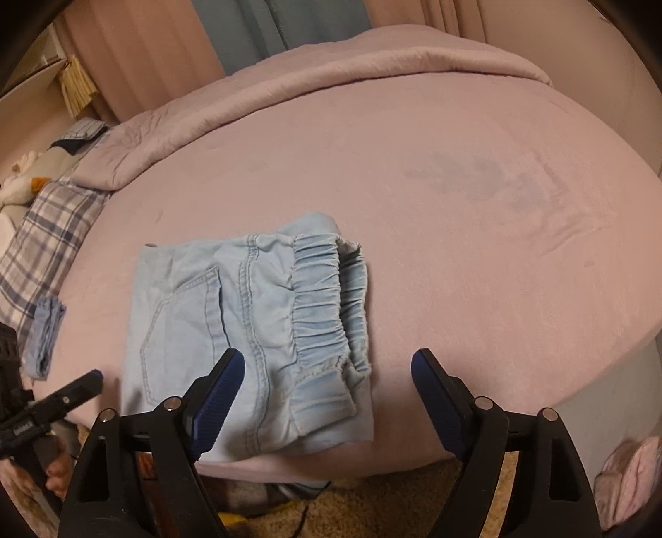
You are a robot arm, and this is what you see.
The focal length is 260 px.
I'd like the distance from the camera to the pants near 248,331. From where the picture was taken, the pants near 248,331 is about 5.2 in away.
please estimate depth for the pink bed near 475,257 The camera sees the pink bed near 475,257 at a depth of 6.6 in.
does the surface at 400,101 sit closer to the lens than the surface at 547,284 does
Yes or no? No.
